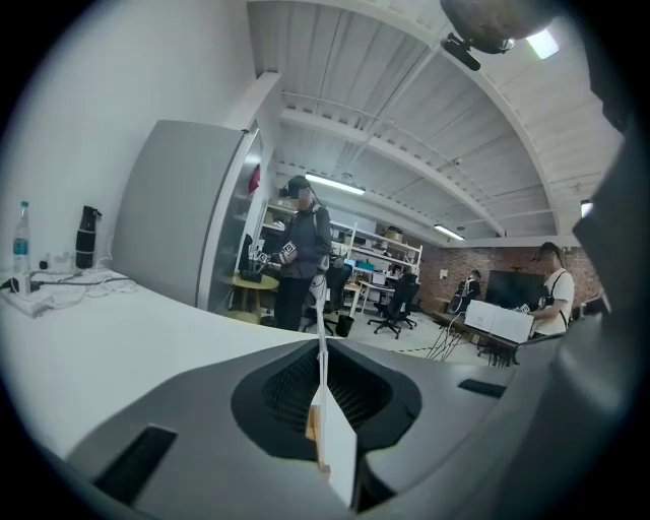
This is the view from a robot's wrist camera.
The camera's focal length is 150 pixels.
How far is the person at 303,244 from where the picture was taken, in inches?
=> around 48.3 in
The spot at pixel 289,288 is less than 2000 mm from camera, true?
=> yes
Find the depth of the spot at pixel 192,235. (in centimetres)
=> around 49.1 cm
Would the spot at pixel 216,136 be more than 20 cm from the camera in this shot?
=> yes
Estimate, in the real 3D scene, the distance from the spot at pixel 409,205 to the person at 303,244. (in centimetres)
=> around 365.4 cm
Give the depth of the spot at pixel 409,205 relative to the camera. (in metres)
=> around 3.655 m
